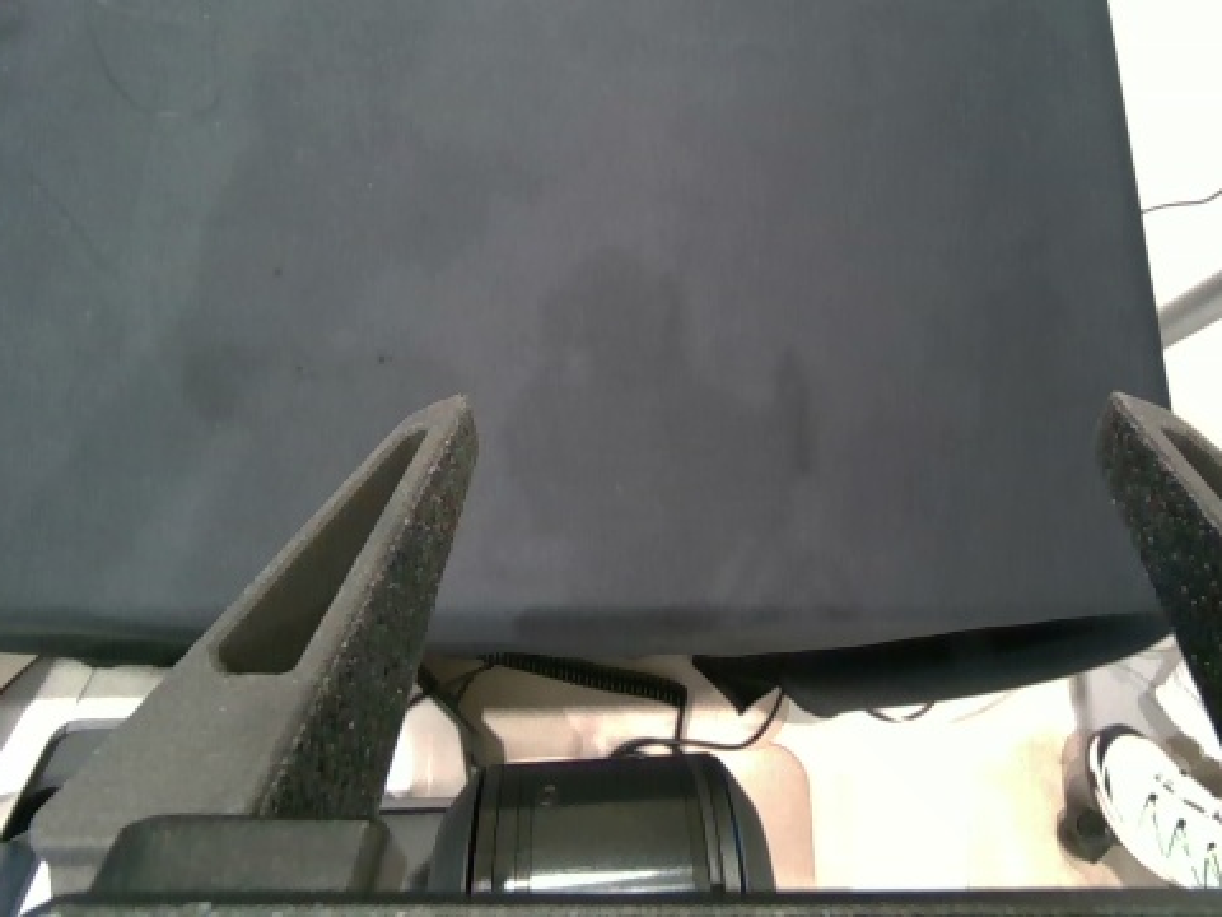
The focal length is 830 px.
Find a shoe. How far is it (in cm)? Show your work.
Position in the image: (1177, 829)
Opposite edges: (1136, 856), (1198, 782)
Size in pixels = √((1198 − 1136)² + (856 − 782)²) = 97 px
Actual size ≈ 11.7 cm
Distance = focal length × actual size / size in pixels = 830 × 11.7 / 97 = 100.1 cm
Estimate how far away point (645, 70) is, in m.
0.39
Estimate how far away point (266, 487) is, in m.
0.32
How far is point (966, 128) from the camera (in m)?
0.41
